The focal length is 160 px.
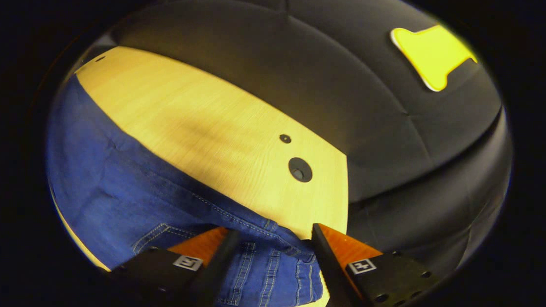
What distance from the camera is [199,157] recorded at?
0.20 metres

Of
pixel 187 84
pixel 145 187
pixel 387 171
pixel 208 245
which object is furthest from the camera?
pixel 387 171

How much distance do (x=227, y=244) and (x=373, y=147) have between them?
399 millimetres

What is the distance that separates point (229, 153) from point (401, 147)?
0.40 m

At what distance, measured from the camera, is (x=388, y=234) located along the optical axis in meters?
0.35

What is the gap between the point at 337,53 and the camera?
8.08 inches

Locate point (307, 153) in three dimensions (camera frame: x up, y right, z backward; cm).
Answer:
(0.1, 7.4, -32.9)

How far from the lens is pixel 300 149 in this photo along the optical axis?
32.4 cm

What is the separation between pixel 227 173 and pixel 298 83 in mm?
235

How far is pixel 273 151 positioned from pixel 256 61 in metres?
0.21

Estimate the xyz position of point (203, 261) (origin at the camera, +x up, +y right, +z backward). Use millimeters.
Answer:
(-72, -42, -66)

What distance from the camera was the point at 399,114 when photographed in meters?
0.25

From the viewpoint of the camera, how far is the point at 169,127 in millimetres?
201

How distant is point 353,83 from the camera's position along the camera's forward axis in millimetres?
243

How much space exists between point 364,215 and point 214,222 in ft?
1.69

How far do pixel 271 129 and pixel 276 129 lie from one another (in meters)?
0.01

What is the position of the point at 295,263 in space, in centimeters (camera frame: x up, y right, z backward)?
(-16.4, 2.9, -15.9)

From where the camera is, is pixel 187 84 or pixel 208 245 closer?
pixel 208 245

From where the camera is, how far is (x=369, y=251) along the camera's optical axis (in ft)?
0.23

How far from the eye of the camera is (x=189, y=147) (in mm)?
202

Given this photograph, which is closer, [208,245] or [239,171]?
[208,245]

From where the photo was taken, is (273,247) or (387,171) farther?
(387,171)

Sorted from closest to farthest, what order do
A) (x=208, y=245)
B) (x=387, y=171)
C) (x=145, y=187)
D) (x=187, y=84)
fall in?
(x=208, y=245), (x=145, y=187), (x=187, y=84), (x=387, y=171)
